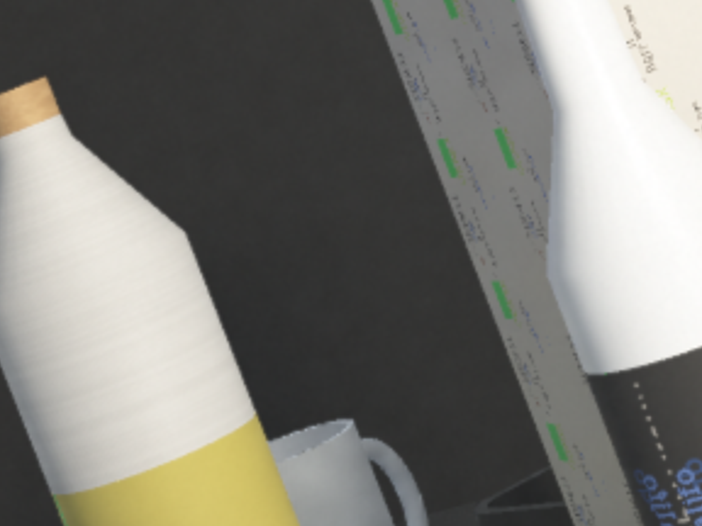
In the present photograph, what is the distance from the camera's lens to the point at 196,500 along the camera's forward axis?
1206mm

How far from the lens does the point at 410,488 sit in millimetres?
1490

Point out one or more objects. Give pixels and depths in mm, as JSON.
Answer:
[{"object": "bottle", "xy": [164, 471], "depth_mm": 1204}]

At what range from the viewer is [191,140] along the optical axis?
176.1cm

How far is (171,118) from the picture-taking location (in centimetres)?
176.2

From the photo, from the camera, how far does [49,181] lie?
1213mm
